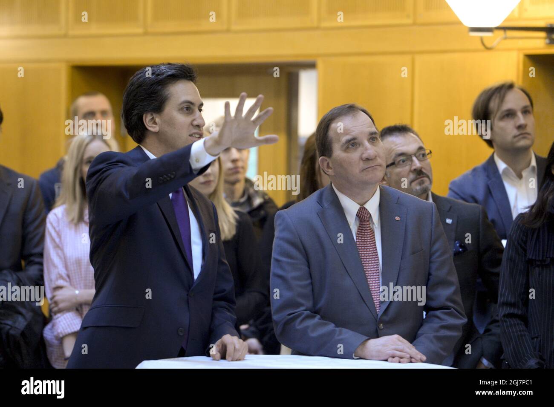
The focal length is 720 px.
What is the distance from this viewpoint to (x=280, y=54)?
6059mm

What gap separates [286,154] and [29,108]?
236 centimetres

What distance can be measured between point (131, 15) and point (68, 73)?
0.77 metres

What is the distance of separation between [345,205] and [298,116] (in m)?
3.95

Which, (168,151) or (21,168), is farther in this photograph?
(21,168)

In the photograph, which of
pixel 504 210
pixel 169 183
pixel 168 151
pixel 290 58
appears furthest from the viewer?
pixel 290 58

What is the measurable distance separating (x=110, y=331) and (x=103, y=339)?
35mm

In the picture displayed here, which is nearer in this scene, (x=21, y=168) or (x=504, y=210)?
(x=504, y=210)

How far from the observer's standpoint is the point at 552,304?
285 centimetres

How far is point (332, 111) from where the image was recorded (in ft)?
9.20

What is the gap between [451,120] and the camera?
5.73 meters

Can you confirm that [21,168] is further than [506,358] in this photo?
Yes

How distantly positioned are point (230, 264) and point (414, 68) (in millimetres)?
2802

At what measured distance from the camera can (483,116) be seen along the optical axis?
4180mm

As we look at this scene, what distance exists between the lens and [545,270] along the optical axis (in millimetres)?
2867

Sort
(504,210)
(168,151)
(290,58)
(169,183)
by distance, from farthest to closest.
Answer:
(290,58) > (504,210) > (168,151) > (169,183)

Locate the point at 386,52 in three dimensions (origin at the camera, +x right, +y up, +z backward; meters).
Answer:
(0.89, 1.22, -5.87)

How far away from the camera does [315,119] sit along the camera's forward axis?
646 centimetres

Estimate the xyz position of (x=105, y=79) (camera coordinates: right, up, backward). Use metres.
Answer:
(-1.59, 1.15, -6.73)

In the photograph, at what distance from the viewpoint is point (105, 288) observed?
2.40 m

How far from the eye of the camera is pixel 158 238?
2420mm

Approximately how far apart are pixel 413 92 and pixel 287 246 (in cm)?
360

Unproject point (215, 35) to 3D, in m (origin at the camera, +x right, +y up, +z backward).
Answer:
(-0.53, 1.44, -6.22)
